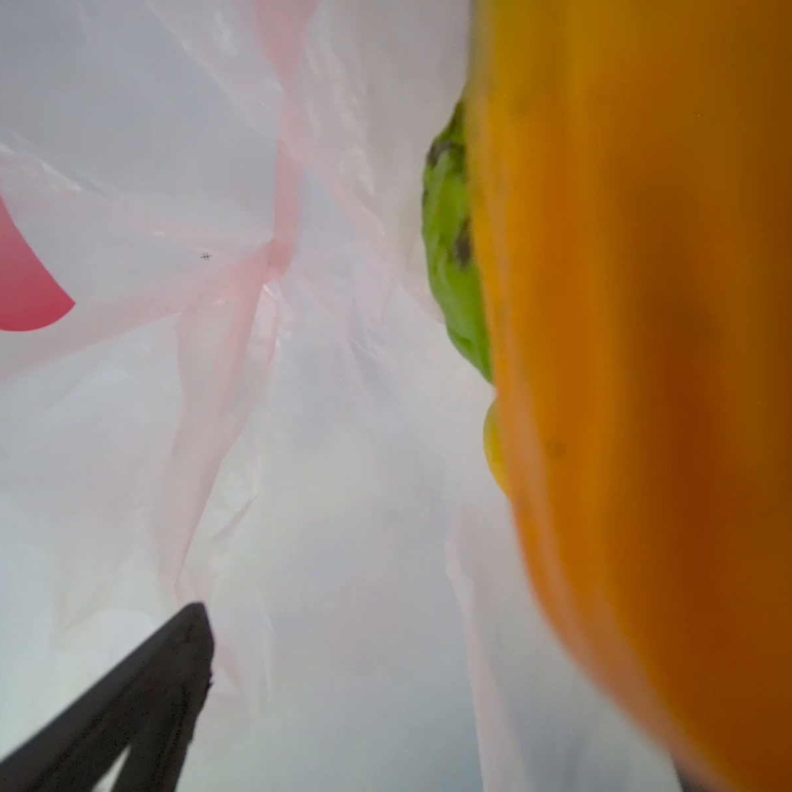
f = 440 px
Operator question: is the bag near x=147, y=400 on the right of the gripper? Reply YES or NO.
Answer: NO
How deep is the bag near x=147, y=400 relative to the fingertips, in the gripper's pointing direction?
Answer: 122mm
